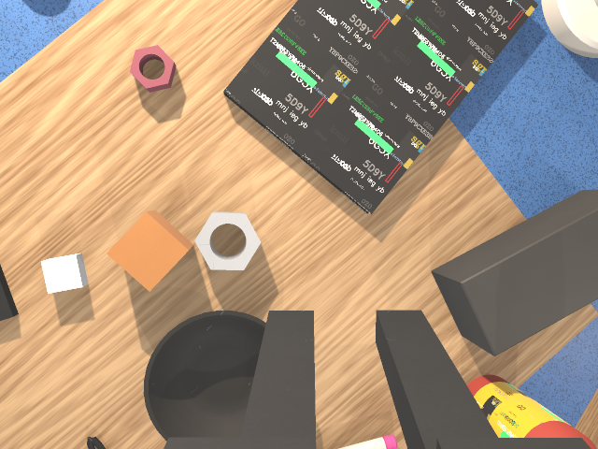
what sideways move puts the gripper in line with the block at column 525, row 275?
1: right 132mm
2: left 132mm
1
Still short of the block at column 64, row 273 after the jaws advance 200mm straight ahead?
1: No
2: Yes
1
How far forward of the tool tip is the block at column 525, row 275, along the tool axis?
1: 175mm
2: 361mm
1
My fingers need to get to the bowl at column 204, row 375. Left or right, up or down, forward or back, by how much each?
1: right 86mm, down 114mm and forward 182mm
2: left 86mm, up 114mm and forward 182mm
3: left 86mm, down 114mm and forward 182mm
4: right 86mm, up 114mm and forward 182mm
3
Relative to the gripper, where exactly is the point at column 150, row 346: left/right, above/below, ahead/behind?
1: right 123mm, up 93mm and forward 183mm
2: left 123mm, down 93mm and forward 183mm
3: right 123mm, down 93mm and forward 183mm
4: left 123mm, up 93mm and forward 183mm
2
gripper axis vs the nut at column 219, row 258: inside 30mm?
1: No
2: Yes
1
